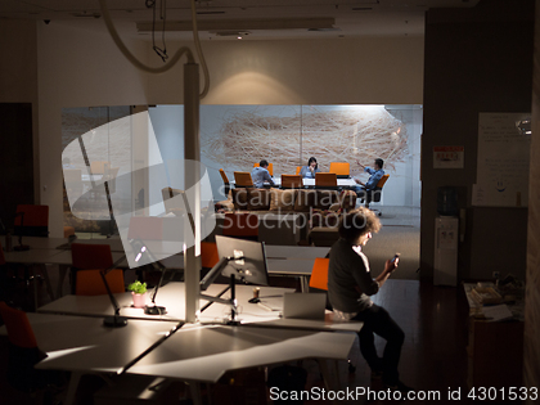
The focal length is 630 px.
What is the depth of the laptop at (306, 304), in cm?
464.5
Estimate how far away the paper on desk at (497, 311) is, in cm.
470.7
